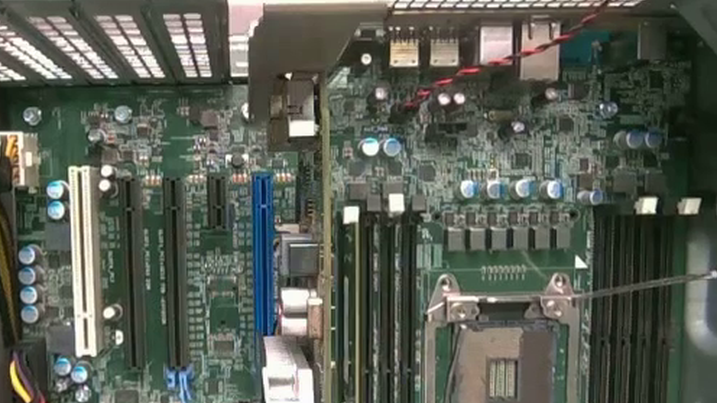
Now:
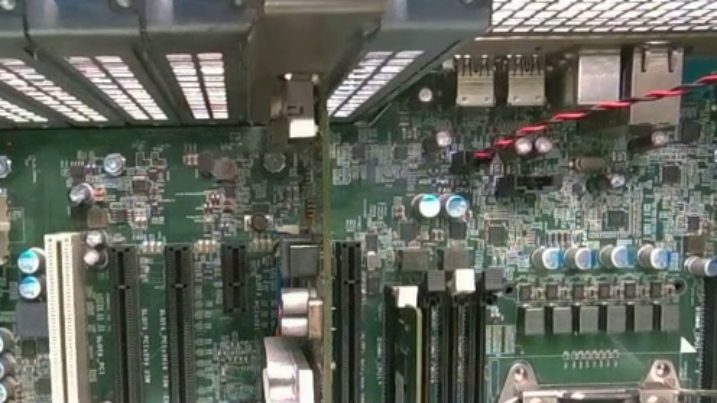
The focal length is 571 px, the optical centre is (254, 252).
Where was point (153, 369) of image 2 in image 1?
[153, 278]
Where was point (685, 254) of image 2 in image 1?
[578, 189]
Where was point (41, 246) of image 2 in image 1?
[64, 178]
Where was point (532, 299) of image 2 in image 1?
[455, 224]
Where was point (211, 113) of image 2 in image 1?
[199, 72]
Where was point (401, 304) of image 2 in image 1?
[346, 221]
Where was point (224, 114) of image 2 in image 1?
[209, 73]
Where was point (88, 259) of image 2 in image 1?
[103, 186]
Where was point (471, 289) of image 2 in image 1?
[402, 210]
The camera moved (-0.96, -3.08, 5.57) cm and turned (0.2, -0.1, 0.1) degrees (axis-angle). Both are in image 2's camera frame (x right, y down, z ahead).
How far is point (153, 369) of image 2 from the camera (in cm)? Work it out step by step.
Same point in image 1: (153, 278)
Lens distortion: small
With the camera's turn undone = (153, 278) rotated by (-0.2, 0.1, -0.1) degrees = (154, 280)
Shift in y = 280 - 369 = -89 px
Pixels from centre = 280 - 252 = 28 px
Depth = (focal length * move down - pixels from centre * move ahead) / shift = (571 * (-3.08) - 28 * 5.57) / (-89) = (-1758.68 - 155.96) / (-89) = -1914.64 / (-89) = 21.5 cm
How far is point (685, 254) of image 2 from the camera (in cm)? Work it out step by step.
Same point in image 1: (578, 189)
Lens distortion: too large to triangulate
Estimated depth: about 21.6 cm
